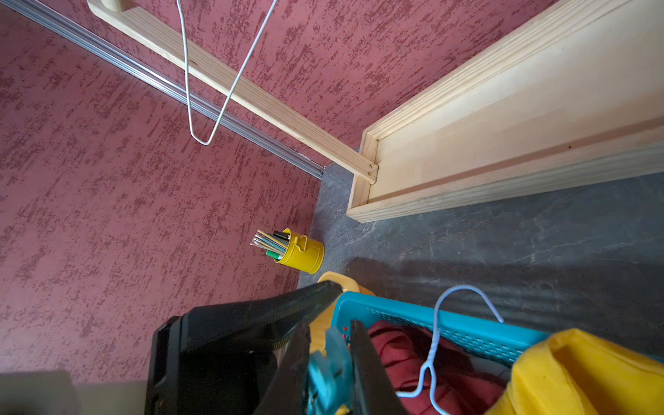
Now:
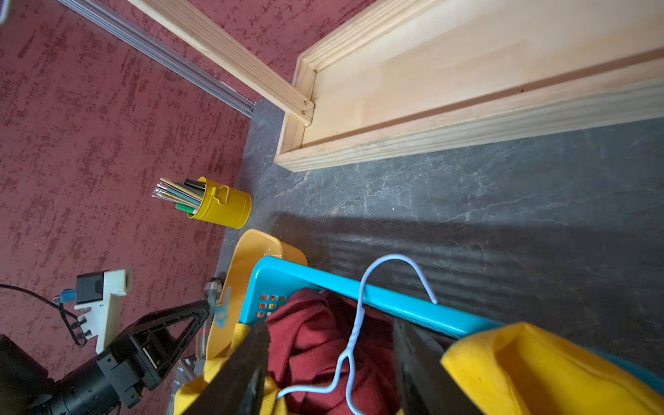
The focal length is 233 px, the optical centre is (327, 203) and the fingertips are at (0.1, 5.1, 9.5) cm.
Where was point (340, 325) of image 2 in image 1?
[417, 351]
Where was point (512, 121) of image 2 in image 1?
[561, 173]
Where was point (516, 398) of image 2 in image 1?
[573, 385]
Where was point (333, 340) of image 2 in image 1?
[414, 358]
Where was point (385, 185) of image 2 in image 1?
[448, 231]
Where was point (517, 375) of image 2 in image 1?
[575, 373]
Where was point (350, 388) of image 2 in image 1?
[433, 396]
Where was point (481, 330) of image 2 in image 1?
[541, 339]
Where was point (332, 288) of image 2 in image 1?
[408, 316]
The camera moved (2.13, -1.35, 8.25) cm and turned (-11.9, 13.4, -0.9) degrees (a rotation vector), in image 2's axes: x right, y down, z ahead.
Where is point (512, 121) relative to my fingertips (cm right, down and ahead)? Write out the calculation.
Same point in image 1: (561, 173)
Lens distortion: small
Corrected for the turn = (561, 173) rotated by (11.9, -13.4, 0.9) degrees = (479, 134)
Disparity in x = 479 - 512 = -33 px
Pixels from centre = 479 - 327 = 152 px
Depth = (focal length * move right - pixels from centre * move ahead) / disparity = (233 * 2.13 - 152 * 8.25) / (-33) = (496.29 - 1254) / (-33) = -757.71 / (-33) = 23.0 cm
Right of the camera: about 18.3 cm
Down from the camera: about -7.6 cm
From the fingertips = (right, down, depth) - fingertips = (18.3, -7.6, 23.0) - (0.1, 5.1, 9.5) = (18.2, -12.7, 13.5) cm
Would the fingertips close on that exact spot? no
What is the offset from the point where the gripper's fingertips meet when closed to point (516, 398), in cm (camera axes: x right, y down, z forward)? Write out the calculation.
Same point in image 1: (573, 385)
Lens distortion: small
Corrected for the turn = (573, 385) rotated by (11.9, -13.4, 0.9) degrees = (459, 297)
Disparity in y = 297 - 398 = -101 px
Pixels from centre = 297 - 203 = 94 px
Depth = (focal length * move down - pixels from centre * move ahead) / disparity = (233 * (-1.35) - 94 * 8.25) / (-101) = (-314.55 - 775.5) / (-101) = -1090.05 / (-101) = 10.8 cm
Right of the camera: about 8.8 cm
Down from the camera: about 8.5 cm
From the fingertips = (right, down, depth) - fingertips = (8.8, 8.5, 10.8) - (0.1, 5.1, 9.5) = (8.7, 3.4, 1.3) cm
Would the fingertips close on that exact spot? no
